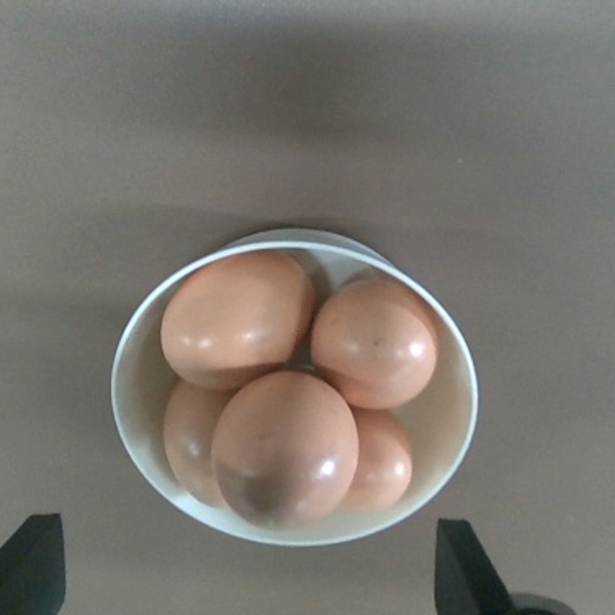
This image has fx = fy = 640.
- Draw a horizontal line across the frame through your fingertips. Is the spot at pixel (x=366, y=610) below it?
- yes
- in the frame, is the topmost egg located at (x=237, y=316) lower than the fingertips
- no
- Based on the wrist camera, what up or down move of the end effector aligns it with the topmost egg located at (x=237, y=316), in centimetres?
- 5.2 centimeters up
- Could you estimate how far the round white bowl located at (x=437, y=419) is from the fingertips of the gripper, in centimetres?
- about 8.3 centimeters
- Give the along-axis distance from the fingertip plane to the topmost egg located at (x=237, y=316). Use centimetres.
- about 3.5 centimeters
